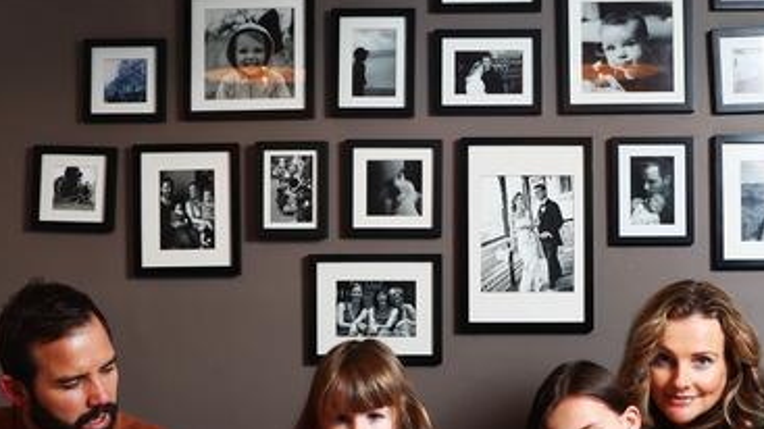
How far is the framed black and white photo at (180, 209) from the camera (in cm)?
269.7
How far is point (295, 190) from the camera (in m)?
2.682
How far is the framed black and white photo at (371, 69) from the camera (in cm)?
267.8
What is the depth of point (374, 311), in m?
2.668
